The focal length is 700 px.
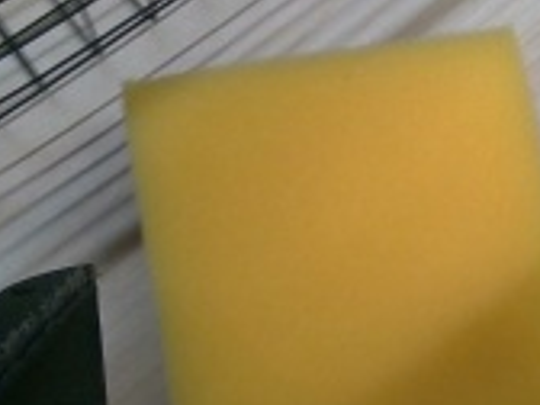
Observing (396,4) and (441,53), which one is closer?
(441,53)

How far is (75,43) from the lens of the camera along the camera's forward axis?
0.15 m

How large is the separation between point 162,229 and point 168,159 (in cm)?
1.2

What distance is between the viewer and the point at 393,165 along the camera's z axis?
0.386 feet

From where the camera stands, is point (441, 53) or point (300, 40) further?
point (300, 40)

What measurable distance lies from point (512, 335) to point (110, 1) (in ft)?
0.35

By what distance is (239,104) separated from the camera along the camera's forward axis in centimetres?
12.0

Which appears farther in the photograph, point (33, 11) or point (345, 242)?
point (33, 11)

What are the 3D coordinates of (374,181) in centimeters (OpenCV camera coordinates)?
(1.8, -0.3, 11.7)

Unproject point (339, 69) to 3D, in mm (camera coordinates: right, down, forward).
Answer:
(12, -23, 121)

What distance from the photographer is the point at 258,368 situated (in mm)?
110

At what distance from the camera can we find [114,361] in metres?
0.14

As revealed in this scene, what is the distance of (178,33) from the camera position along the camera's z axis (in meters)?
0.15

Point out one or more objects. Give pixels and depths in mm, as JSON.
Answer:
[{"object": "sponge", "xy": [387, 351], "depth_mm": 110}]

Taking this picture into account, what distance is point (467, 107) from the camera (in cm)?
12.0

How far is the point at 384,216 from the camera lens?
116 millimetres

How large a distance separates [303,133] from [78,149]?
0.05 m
